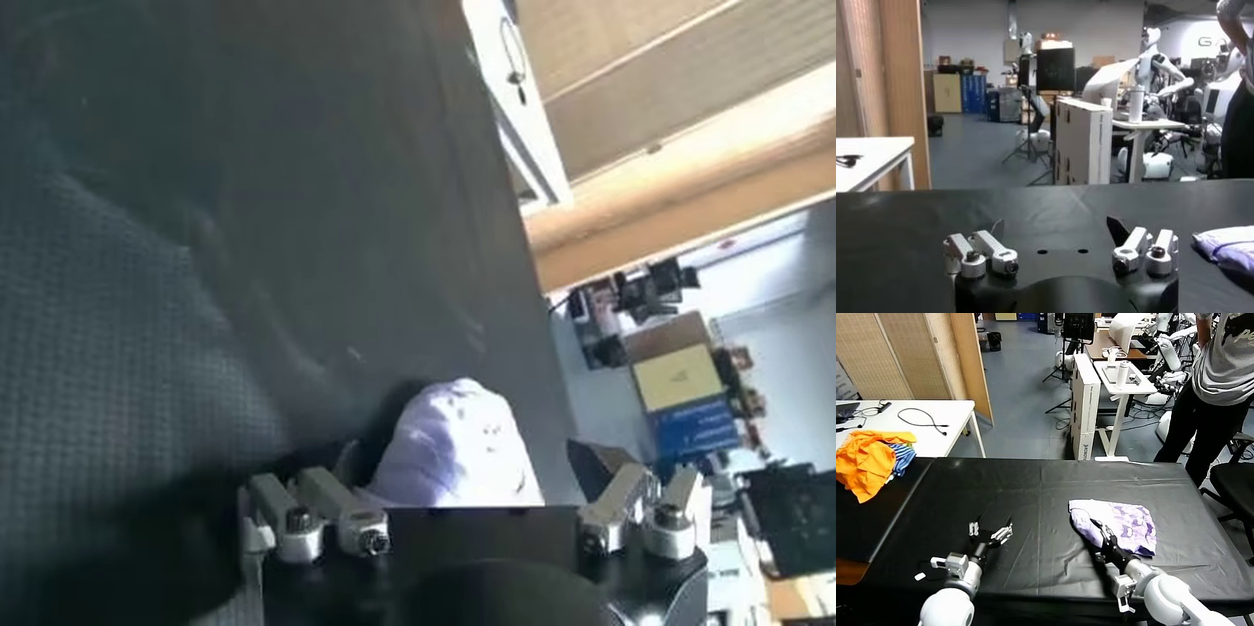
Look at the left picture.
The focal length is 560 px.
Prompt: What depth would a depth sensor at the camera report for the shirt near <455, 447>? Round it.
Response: I'd say 25 centimeters.

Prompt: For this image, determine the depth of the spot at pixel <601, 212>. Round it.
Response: Looks like 233 centimeters.

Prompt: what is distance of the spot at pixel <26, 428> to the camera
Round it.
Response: It's roughly 13 centimeters from the lens.

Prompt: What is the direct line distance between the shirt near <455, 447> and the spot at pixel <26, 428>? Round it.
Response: The distance is about 16 centimeters.

